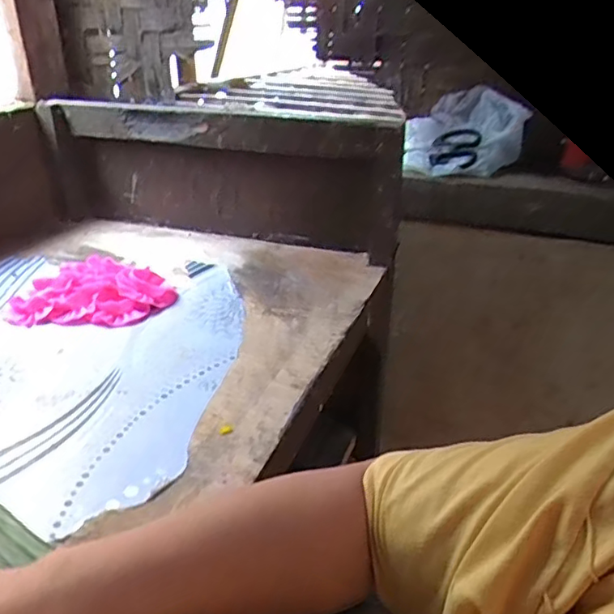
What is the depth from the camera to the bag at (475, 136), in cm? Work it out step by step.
Edge pixels: (405, 130), (524, 130)
True size across the view ≈ 16.6 cm
Size in the image = 524 − 405 = 119 px
Focal length ≈ 590 px
Distance from the camera = focal length × true size / size in the image = 590 × 16.6 / 119 = 82.3 cm
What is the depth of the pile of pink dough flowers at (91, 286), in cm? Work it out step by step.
Edge pixels: (10, 299), (177, 299)
True size across the view ≈ 19.5 cm
Size in the image = 177 − 10 = 167 px
Distance from the camera = focal length × true size / size in the image = 590 × 19.5 / 167 = 68.9 cm
